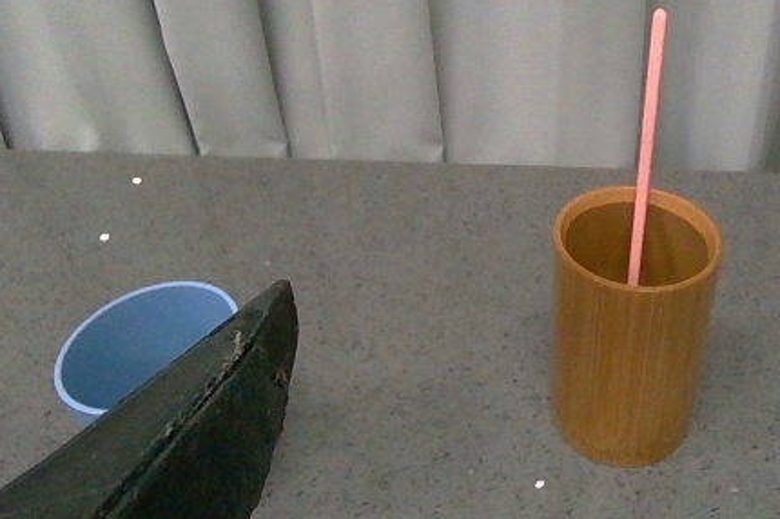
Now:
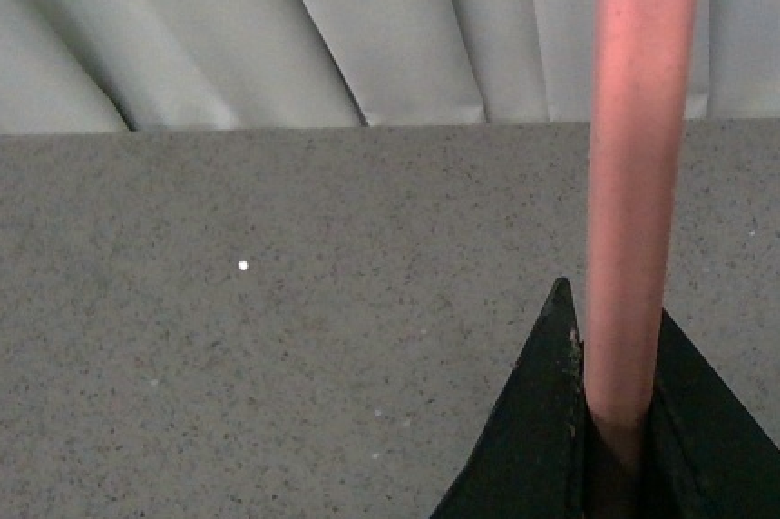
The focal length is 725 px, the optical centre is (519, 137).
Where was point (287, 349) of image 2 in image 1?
[99, 274]
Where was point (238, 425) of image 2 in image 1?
[48, 316]
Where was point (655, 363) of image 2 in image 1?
on the gripper
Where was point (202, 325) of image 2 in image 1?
[35, 261]
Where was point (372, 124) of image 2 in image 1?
[203, 154]
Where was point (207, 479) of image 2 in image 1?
[13, 346]
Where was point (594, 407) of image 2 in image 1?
on the gripper
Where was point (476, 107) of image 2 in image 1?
[281, 143]
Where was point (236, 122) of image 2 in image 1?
[98, 146]
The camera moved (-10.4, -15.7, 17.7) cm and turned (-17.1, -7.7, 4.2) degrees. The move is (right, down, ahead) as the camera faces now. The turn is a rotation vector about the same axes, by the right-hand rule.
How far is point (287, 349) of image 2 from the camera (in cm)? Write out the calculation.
Same point in image 1: (99, 274)
Lens distortion: small
Without the rotation = (99, 274) rotated by (17.1, 7.7, -4.2) degrees = (229, 78)
Disparity in y = 78 − 349 = -271 px
Pixels from centre = 78 − 137 = -59 px
Depth = (focal length × move down − pixels from centre × move ahead) / disparity = (725 × (-15.7) − (-59) × 17.7) / (-271) = (-11382.5 − (-1044.3)) / (-271) = -10338.2 / (-271) = 38.1 cm
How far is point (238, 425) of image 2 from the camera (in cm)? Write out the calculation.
Same point in image 1: (48, 316)
Lens distortion: small
Without the rotation = (48, 316) rotated by (17.1, 7.7, -4.2) degrees = (194, 118)
Disparity in y = 118 − 425 = -307 px
Pixels from centre = 118 − 137 = -19 px
Depth = (focal length × move down − pixels from centre × move ahead) / disparity = (725 × (-15.7) − (-19) × 17.7) / (-307) = (-11382.5 − (-336.3)) / (-307) = -11046.2 / (-307) = 36.0 cm
